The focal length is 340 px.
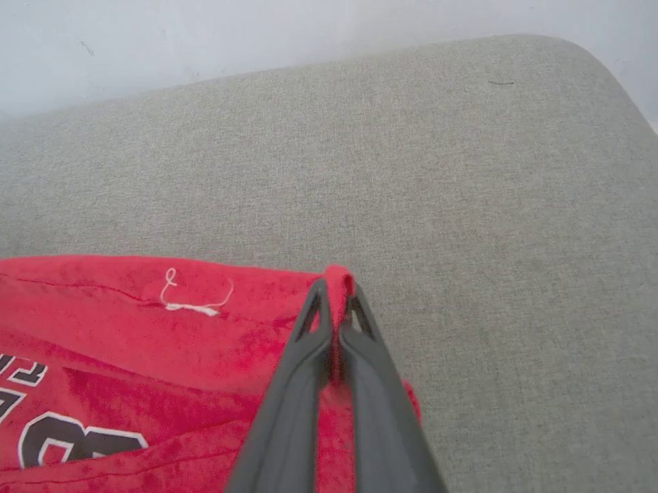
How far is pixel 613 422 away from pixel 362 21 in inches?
17.95

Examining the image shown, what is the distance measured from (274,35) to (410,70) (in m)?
0.209

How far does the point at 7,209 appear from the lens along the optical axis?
29.7 cm

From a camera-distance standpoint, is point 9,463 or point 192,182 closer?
point 9,463

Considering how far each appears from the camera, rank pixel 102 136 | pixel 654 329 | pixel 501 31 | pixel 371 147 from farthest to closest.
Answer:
pixel 501 31
pixel 102 136
pixel 371 147
pixel 654 329

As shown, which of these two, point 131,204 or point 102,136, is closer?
point 131,204

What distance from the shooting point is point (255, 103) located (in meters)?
0.315

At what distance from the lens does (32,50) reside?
427 mm

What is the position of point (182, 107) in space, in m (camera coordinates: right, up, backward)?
(-0.144, 0.137, -0.333)

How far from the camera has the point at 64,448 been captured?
7.30 inches

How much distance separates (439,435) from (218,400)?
4.58 inches

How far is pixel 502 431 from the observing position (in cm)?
17.1

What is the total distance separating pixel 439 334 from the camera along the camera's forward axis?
193 millimetres

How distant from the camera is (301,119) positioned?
291 mm

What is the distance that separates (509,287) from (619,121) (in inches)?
7.56

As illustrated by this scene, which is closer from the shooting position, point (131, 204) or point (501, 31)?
point (131, 204)

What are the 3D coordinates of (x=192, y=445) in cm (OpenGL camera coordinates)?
(-7.1, -10.3, -17.5)

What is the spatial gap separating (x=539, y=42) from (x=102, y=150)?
43.8cm

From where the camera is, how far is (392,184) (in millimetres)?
243

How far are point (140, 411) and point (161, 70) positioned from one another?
44.8 cm

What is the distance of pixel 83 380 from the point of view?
0.665ft

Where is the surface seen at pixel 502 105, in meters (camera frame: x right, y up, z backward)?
(0.145, 0.118, -0.276)

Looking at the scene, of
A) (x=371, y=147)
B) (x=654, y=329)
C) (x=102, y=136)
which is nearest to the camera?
(x=654, y=329)
